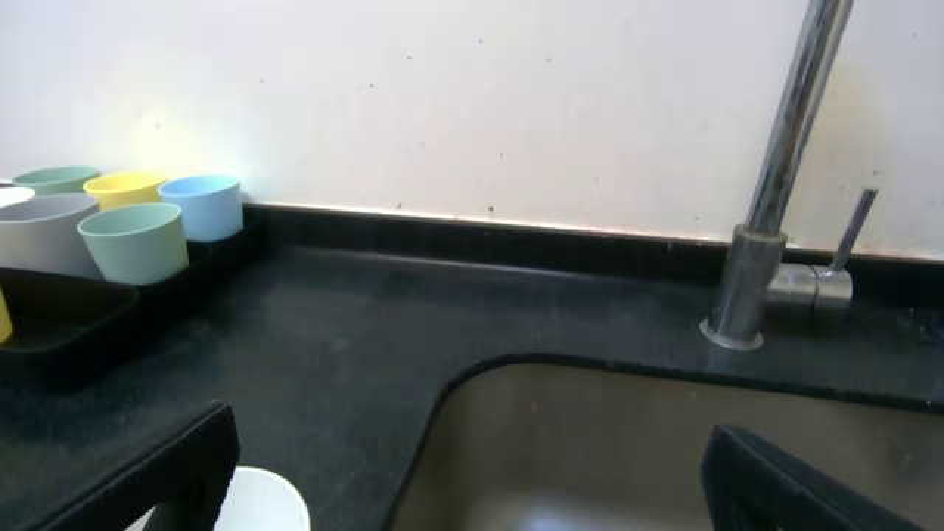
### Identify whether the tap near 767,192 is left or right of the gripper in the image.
right

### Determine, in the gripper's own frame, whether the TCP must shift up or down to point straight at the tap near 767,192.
down

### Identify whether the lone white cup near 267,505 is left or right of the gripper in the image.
left

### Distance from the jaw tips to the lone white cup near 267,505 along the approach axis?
8.4 cm

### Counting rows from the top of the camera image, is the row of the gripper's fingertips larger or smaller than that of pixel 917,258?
larger

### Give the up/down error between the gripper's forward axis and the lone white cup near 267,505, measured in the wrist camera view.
14.1 cm down

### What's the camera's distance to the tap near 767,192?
34.5 cm

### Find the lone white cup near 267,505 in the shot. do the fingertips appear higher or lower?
higher

